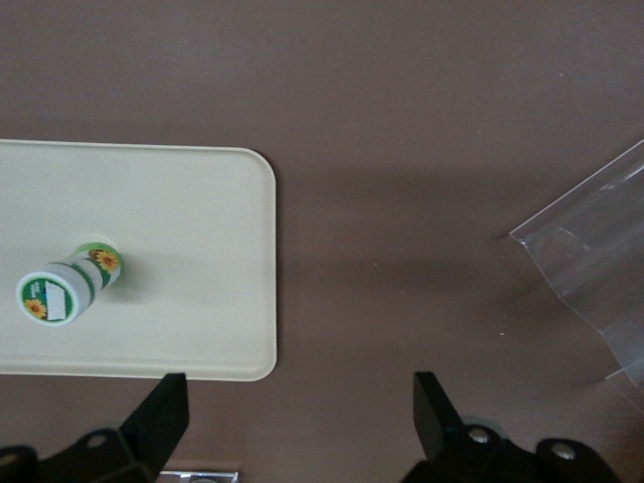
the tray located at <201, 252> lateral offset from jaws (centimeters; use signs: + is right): -12.5
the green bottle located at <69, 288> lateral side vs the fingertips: left
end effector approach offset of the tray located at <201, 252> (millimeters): 260
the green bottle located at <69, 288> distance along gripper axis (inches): 6.9
